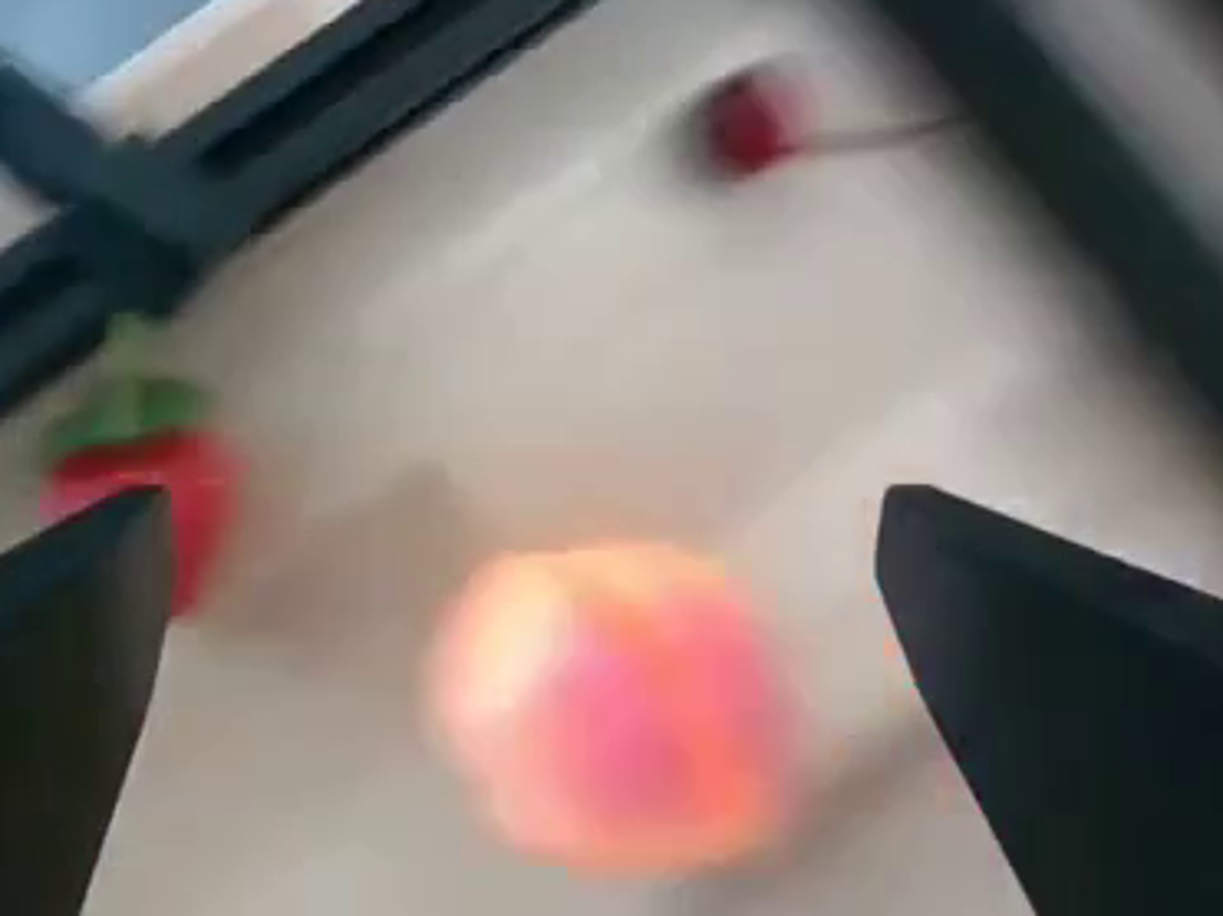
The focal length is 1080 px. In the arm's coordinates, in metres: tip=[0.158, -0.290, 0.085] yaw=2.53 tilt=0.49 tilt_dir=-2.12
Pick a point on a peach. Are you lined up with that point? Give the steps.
Peach: at (611, 700)
Where the gripper would land: (531, 514)
Offset right in the picture ≈ 0.010 m
Offset up in the picture ≈ -0.025 m
Picture right, in the arm's axes = (cos(yaw), sin(yaw)) = (cos(2.53), sin(2.53)) = (-0.819, 0.574)
Picture up, in the arm's axes = (-sin(yaw), cos(yaw)) = (-0.574, -0.819)
Move = offset right × picture right + offset up × picture up = 0.010 × (-0.819, 0.574) + (-0.025) × (-0.574, -0.819) = (0.006, 0.026) m
New position = tip + move = (0.158, -0.290) + (0.006, 0.026) = (0.164, -0.264) m
Distance to move = √(0.006² + 0.026²) = 0.027 m
Lined up (within 0.02 m)? 0.027 ≥ 0.02, so no
